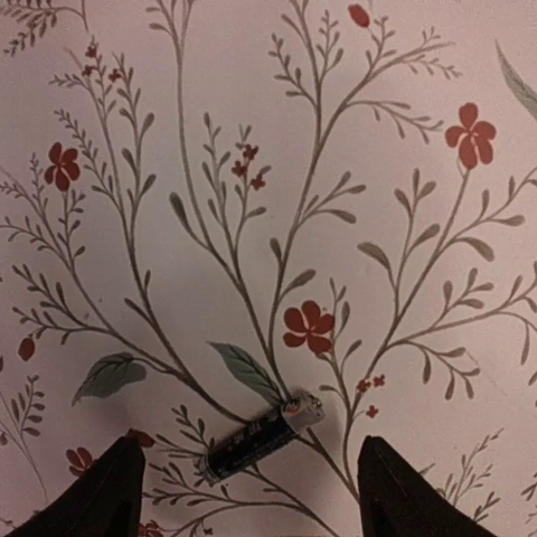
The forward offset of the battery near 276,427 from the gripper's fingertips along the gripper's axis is 1.2 centimetres.
